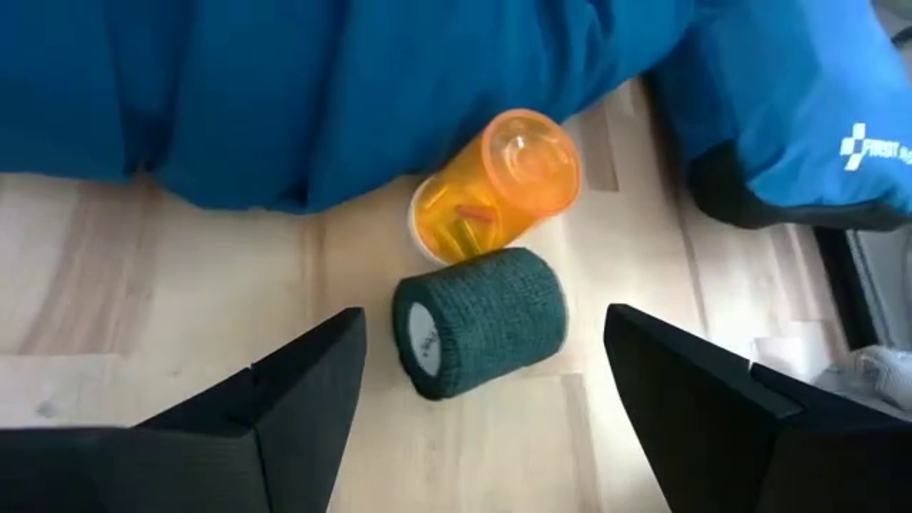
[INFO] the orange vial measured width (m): 0.035
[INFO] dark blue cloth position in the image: (328, 84)
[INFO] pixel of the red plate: Red plate not visible.
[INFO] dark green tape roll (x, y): (478, 339)
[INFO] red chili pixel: Not in this picture.
